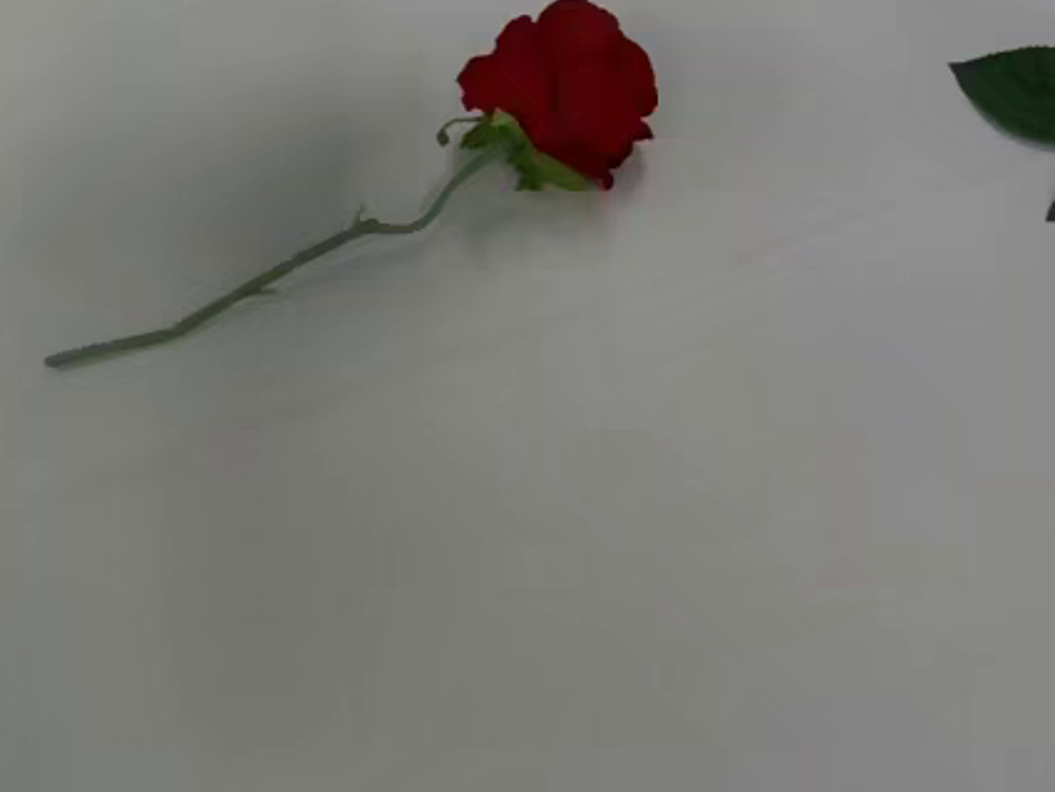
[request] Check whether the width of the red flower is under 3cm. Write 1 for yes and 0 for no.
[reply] 0
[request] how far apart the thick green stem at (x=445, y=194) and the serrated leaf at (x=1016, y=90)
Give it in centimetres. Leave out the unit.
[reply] 26.3
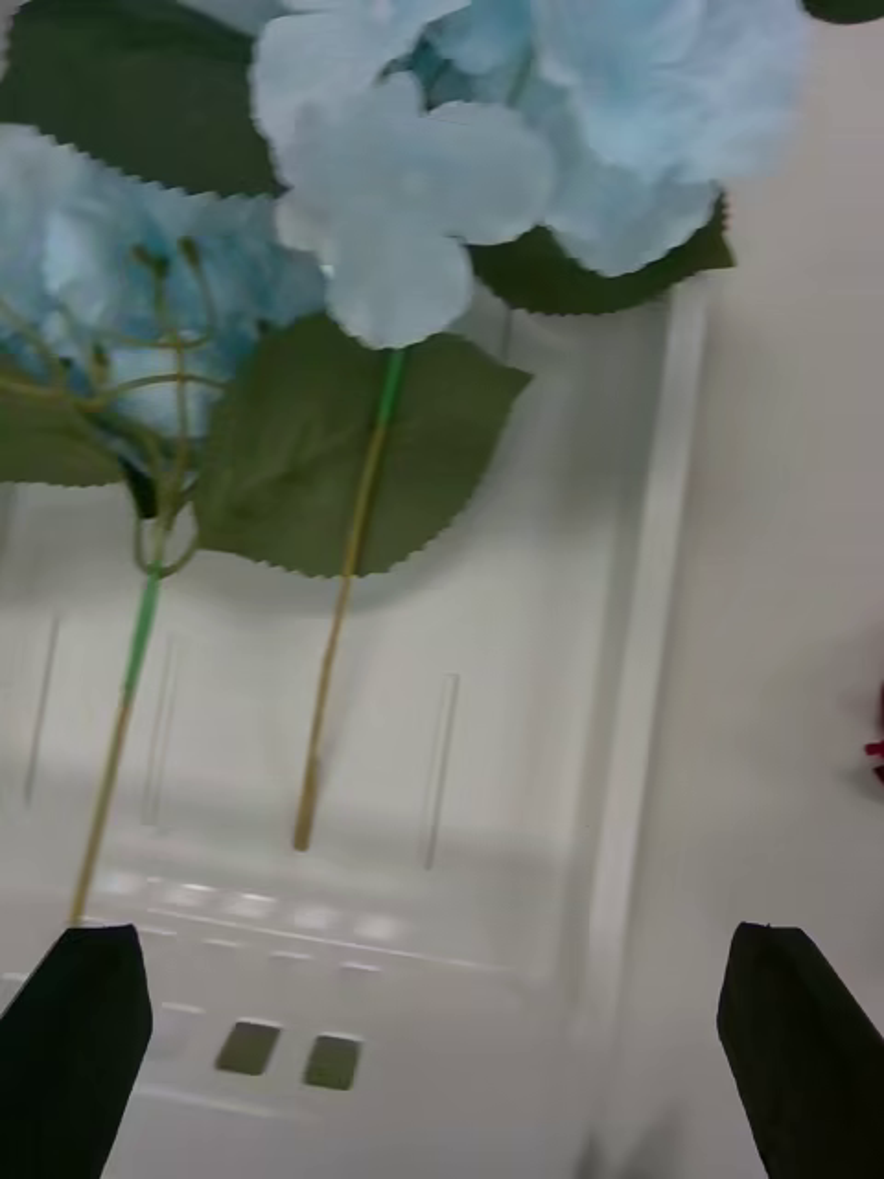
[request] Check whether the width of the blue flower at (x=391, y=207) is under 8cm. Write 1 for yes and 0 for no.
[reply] 1
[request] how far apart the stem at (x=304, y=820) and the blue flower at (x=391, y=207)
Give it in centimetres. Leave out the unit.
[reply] 21.0
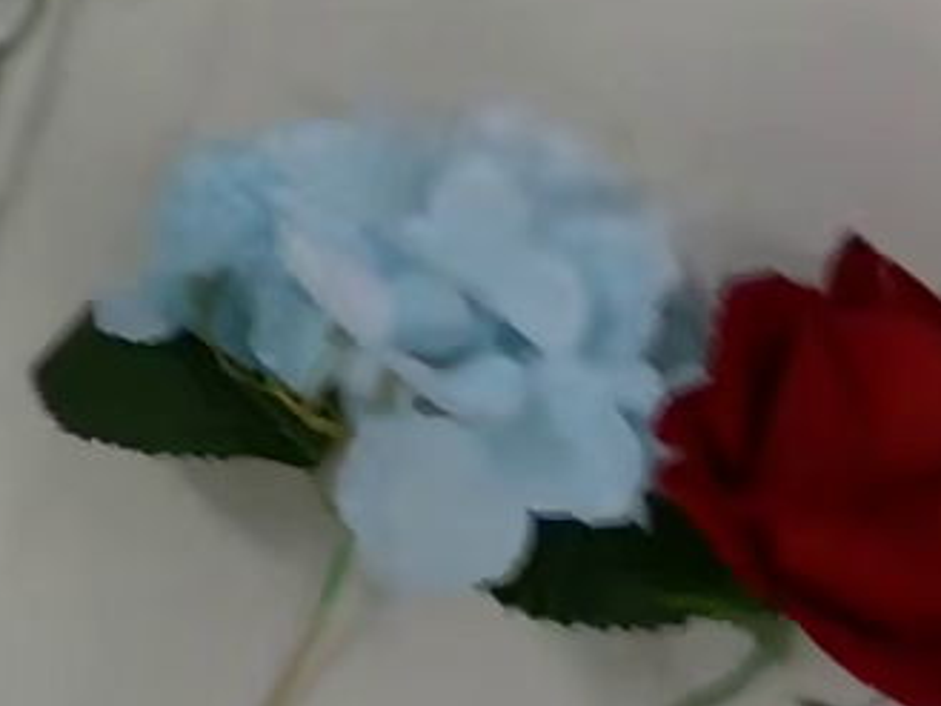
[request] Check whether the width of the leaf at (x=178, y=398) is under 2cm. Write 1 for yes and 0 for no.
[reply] 0
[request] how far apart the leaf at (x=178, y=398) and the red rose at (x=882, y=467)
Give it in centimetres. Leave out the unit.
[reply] 17.2
